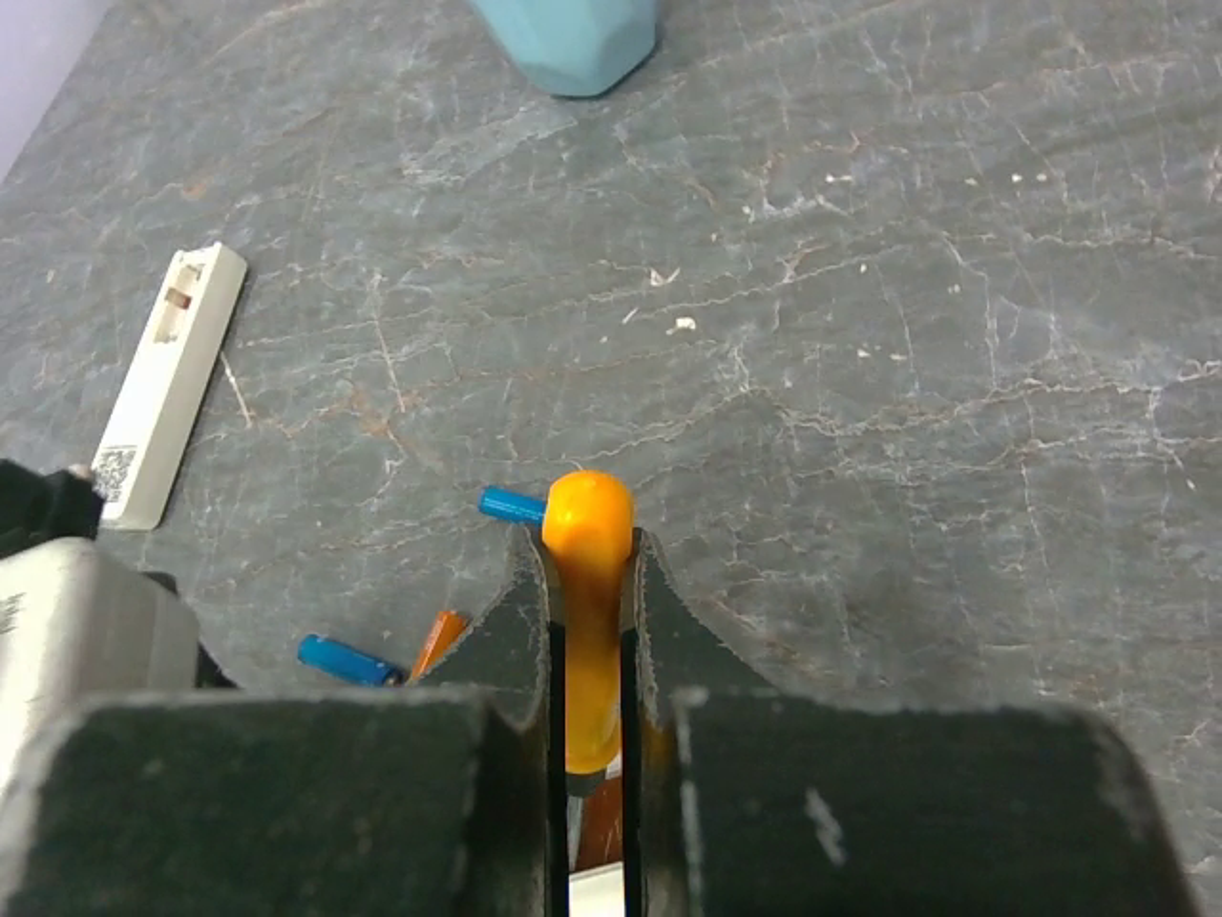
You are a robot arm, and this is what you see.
Input: open gripper how much for the white remote at pixel (x=138, y=459), in inches?
Output: 1.5 inches
Input: Distance of the orange-handled screwdriver at pixel (x=587, y=520) relative to the white remote at pixel (x=138, y=459), in inches?
Output: 11.7 inches
Input: From the camera's point of view, is the white remote at pixel (x=138, y=459) or the orange-handled screwdriver at pixel (x=587, y=520) farther away?
Output: the white remote
